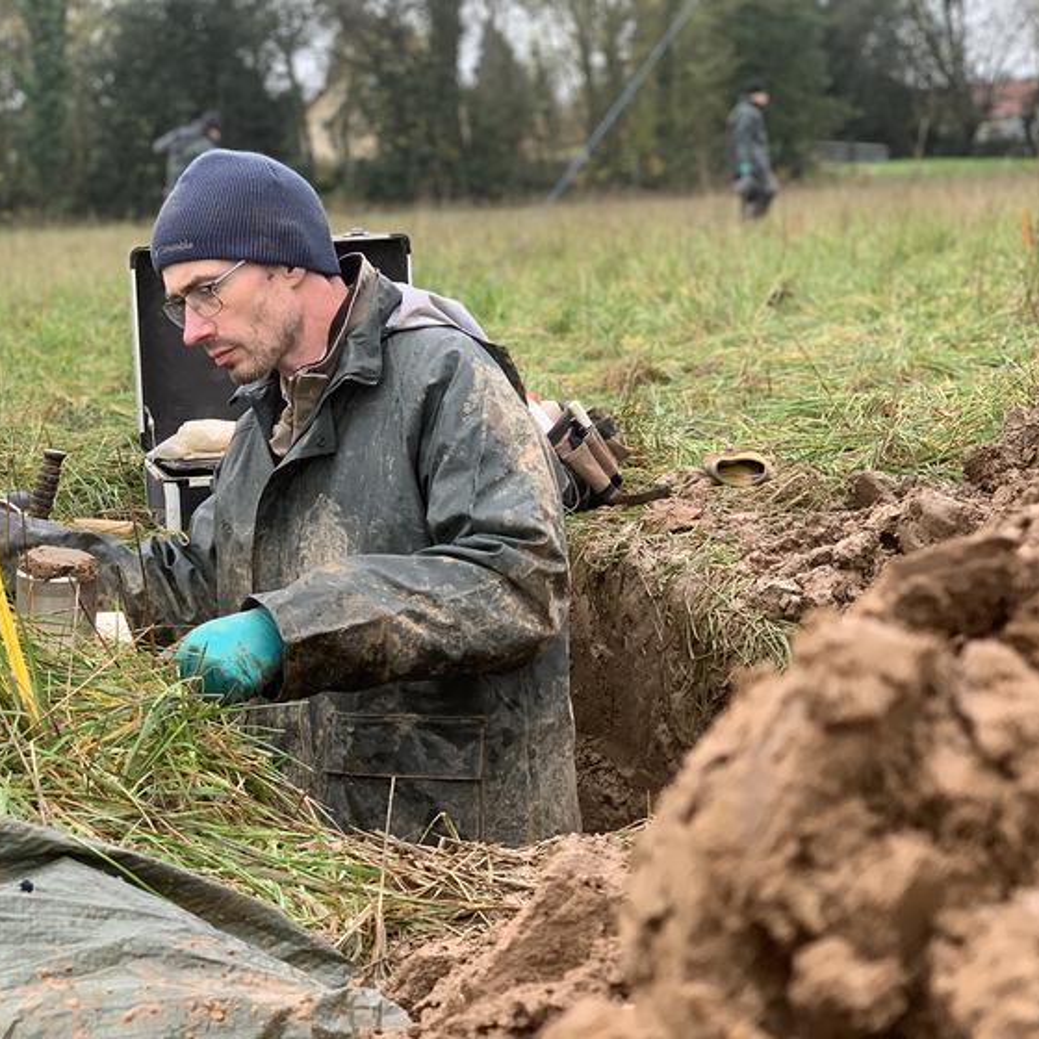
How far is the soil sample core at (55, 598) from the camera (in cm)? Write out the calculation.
Opposite edges: (55, 546), (55, 636)
Physical size ~ 19.6 cm
Size in pixels = 636 - 546 = 90 px
Focal length ~ 1530 px
Distance = focal length * physical size / size in pixels = 1530 * 19.6 / 90 = 333.2 cm
